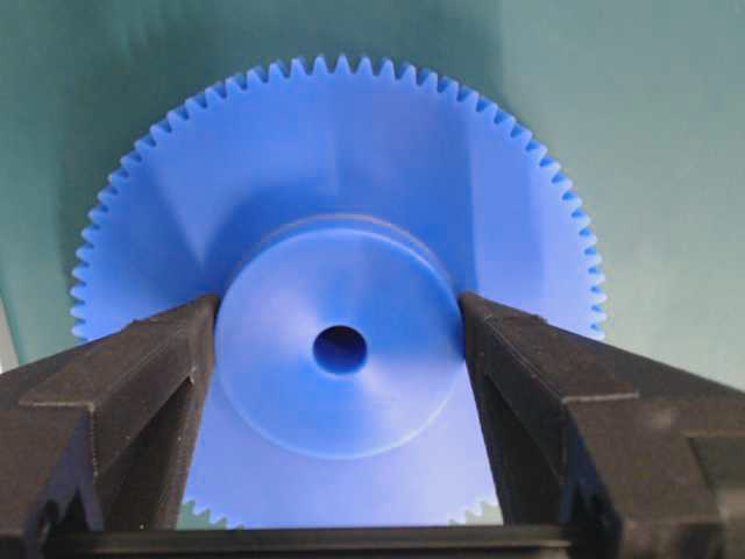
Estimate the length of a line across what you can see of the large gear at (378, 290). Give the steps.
Physical size ≈ 12.3 cm
Edges: (73, 295), (597, 287)
Size in pixels = sqrt((597 - 73)^2 + (295 - 287)^2) = 524 px
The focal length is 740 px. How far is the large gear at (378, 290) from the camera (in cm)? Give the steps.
Depth = focal length * physical size / size in pixels = 740 * 12.3 / 524 = 17.4 cm
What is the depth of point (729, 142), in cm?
17.8
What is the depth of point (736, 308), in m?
0.194
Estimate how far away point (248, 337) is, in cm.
16.6
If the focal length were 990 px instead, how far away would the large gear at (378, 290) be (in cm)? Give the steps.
Depth = focal length * physical size / size in pixels = 990 * 12.3 / 524 = 23.2 cm
